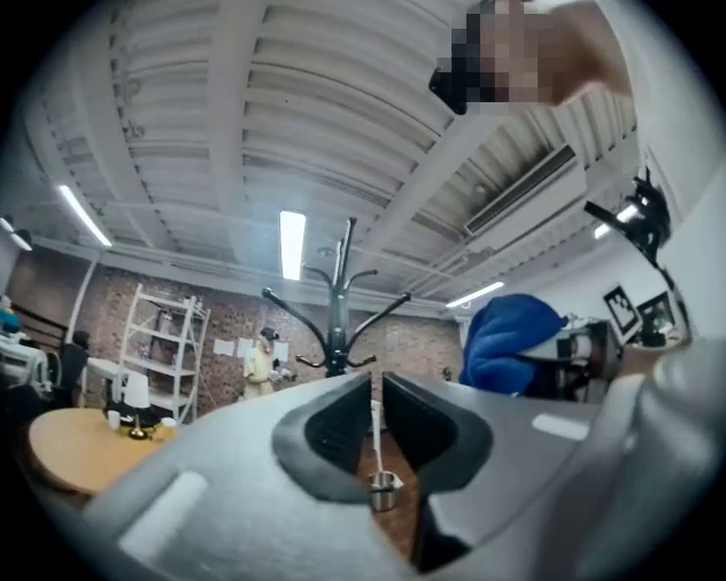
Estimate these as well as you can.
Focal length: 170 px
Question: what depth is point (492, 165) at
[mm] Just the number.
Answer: 1163

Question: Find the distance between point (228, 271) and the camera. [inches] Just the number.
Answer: 88.2

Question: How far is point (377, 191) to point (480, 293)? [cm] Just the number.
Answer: 226.2

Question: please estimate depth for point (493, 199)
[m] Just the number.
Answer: 1.500

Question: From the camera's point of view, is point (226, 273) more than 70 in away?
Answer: yes

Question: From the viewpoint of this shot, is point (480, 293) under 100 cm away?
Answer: no

